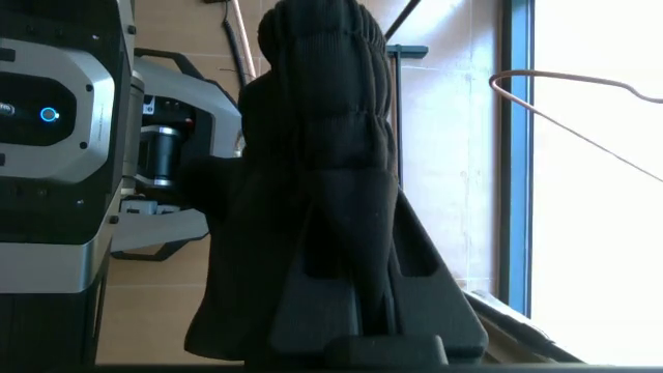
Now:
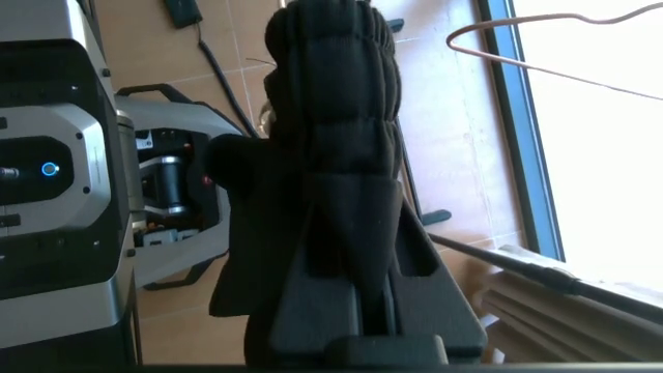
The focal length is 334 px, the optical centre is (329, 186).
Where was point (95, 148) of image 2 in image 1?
[103, 105]
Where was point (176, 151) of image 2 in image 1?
[176, 124]
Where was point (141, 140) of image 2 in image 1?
[145, 105]
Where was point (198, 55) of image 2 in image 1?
[220, 33]
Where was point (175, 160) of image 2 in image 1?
[173, 132]
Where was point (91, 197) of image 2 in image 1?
[86, 153]
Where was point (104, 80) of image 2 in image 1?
[127, 37]
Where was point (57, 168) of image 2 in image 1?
[57, 115]
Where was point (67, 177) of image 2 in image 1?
[66, 128]
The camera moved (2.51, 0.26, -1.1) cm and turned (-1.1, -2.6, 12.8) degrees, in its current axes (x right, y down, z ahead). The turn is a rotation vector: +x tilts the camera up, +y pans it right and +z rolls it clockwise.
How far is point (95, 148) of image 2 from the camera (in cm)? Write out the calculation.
Match in image 1: (103, 105)
Lens distortion: small
Corrected for the turn = (103, 105) rotated by (1.1, 2.6, -12.8) degrees = (111, 150)
Disparity in x = 111 - 95 = 16 px
Pixels from centre = 111 - 329 = -218 px
Depth = (focal length * move right - pixels from centre * move ahead) / disparity = (334 * 2.51 - (-218) * (-1.1)) / 16 = (838.34 - 239.8) / 16 = 598.54 / 16 = 37.4 cm
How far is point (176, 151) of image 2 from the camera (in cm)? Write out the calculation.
Match in image 1: (176, 124)
Lens distortion: small
Corrected for the turn = (176, 124) rotated by (1.1, 2.6, -12.8) degrees = (183, 152)
Disparity in x = 183 - 176 = 7 px, too small to triangulate
Depth ~ 100.0 cm
